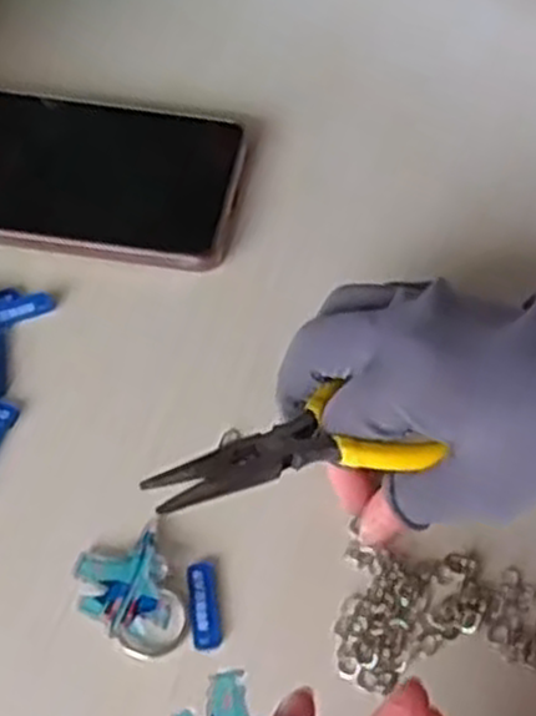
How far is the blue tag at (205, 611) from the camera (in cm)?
32.8
